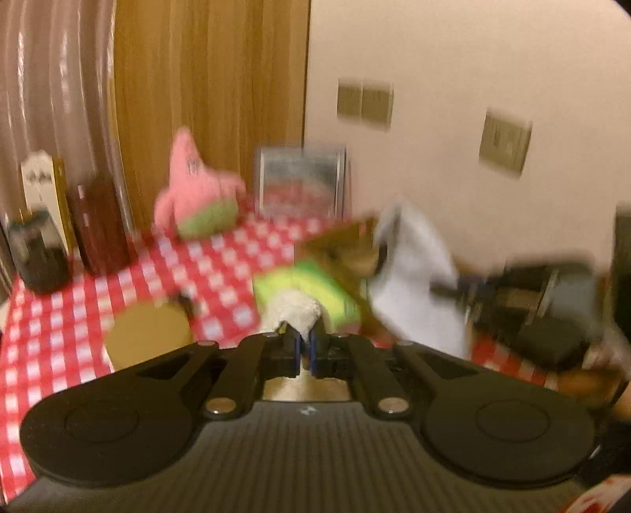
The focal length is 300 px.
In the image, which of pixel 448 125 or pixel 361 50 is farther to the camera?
pixel 361 50

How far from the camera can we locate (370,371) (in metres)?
0.074

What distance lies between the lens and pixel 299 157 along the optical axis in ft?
2.233

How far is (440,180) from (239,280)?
1.404ft

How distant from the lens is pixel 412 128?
534mm

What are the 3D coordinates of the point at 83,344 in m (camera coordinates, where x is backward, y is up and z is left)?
(-0.359, -0.155, 0.369)

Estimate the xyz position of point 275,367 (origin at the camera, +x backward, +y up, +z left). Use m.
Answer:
(-0.092, -0.039, 0.011)

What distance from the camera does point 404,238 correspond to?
0.836ft

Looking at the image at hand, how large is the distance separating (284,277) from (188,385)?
0.345 m

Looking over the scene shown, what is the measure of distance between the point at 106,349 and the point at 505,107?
2.055 feet

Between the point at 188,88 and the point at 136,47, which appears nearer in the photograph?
the point at 136,47

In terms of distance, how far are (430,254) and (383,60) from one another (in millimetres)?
503

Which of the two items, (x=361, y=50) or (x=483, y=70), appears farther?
(x=361, y=50)

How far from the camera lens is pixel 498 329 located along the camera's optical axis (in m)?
0.158

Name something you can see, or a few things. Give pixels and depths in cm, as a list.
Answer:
- pouch [414, 284]: 26.2 cm
- fluffy cream cloth [294, 310]: 11.3 cm

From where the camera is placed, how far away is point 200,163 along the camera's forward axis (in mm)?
627

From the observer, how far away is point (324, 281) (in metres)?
0.404

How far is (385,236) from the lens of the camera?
25.6 cm
